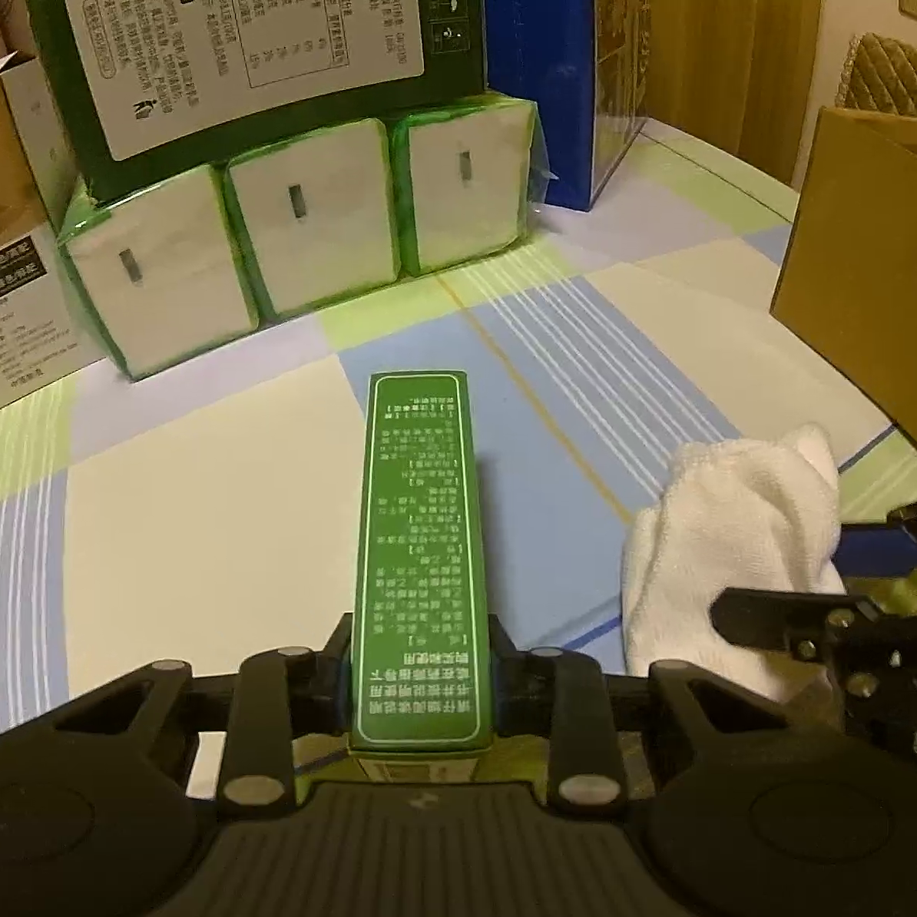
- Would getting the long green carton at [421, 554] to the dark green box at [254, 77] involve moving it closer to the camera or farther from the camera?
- Farther.
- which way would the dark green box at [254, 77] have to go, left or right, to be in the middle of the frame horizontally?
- Right.
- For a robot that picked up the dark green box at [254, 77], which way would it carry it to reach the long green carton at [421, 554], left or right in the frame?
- Right.
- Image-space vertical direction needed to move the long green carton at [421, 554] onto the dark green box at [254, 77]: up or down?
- Up.
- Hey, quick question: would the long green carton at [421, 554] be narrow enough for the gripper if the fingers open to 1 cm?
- No.
